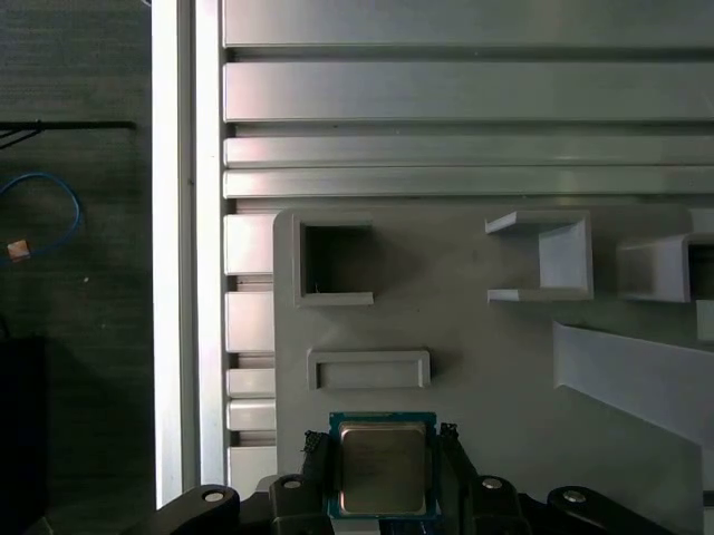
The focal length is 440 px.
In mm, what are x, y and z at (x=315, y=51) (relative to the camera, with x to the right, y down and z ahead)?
(-22, -117, 232)

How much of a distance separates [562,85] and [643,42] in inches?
1.98

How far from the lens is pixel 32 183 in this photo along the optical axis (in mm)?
1070

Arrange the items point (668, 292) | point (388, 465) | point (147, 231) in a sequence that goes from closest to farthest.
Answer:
point (388, 465)
point (668, 292)
point (147, 231)

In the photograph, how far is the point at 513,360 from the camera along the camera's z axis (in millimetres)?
223

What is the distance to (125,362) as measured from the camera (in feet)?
3.469

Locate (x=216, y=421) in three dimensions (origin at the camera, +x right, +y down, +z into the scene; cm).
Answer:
(-7.2, 7.7, 22.6)

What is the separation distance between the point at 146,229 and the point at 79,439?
0.532 m

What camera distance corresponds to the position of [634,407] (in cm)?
16.7

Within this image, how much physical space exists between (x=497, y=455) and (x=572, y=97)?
19.2 cm

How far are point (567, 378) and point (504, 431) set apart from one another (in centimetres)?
4.1

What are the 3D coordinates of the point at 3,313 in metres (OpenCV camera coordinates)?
(-0.852, 0.098, 1.051)

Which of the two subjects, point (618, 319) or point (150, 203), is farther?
point (150, 203)

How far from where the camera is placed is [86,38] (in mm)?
1073

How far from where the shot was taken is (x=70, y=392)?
3.442ft

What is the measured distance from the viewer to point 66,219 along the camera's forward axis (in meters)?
1.069

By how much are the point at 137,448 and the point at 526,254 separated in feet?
3.680

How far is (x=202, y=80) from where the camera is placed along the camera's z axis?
0.229m

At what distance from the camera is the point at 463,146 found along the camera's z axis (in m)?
0.232

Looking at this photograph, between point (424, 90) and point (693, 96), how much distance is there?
0.147 m

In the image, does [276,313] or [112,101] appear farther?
[112,101]

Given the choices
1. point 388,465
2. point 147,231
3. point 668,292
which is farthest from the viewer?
point 147,231

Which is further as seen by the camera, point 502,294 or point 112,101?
point 112,101
